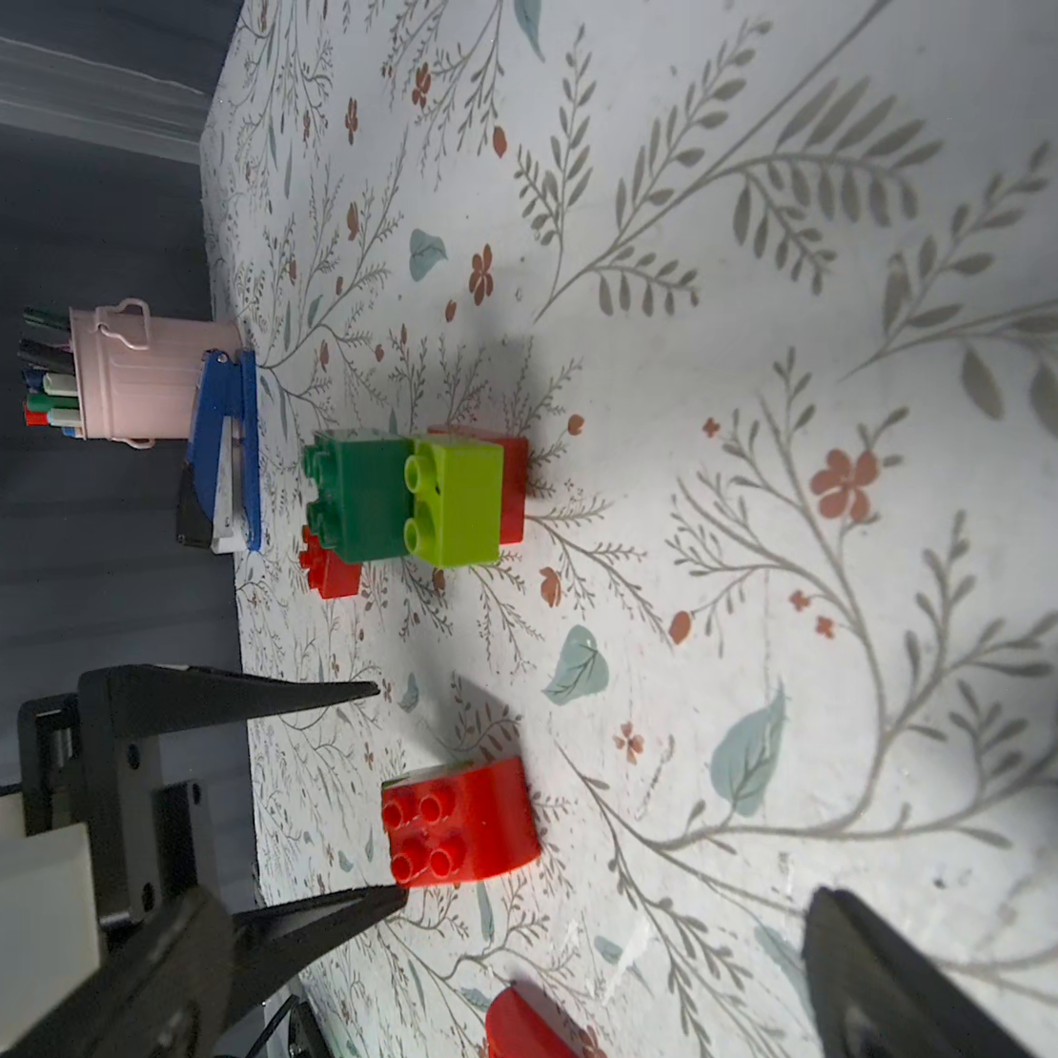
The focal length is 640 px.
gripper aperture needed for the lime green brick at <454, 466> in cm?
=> 2.4
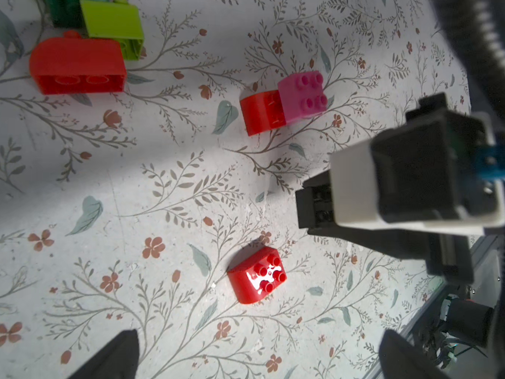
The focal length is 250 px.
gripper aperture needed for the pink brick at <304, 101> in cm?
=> 3.5
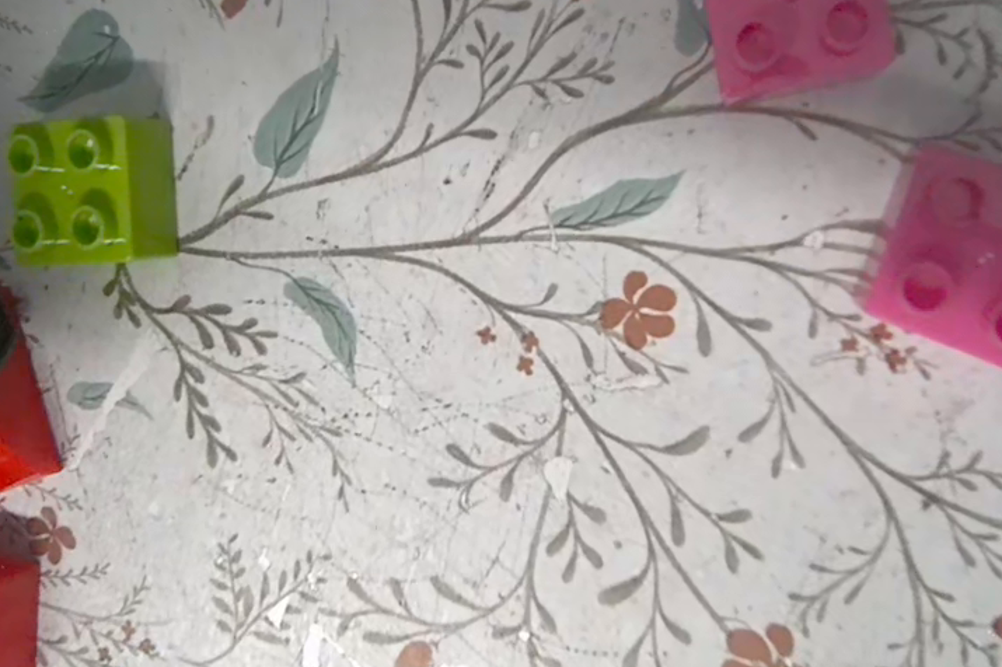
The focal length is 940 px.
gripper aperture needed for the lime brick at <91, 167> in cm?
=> 3.6
